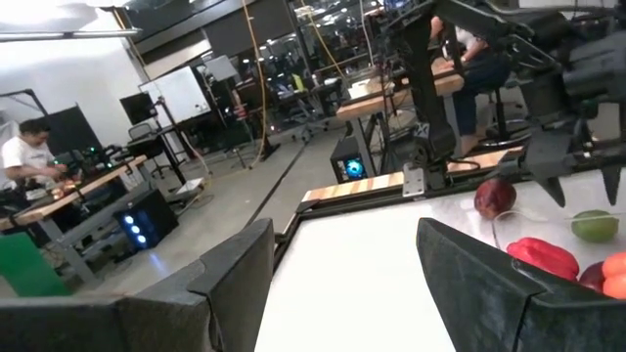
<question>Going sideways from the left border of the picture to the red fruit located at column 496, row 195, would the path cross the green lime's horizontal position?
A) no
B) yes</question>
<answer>A)</answer>
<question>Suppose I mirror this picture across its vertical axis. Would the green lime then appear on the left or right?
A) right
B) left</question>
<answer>B)</answer>
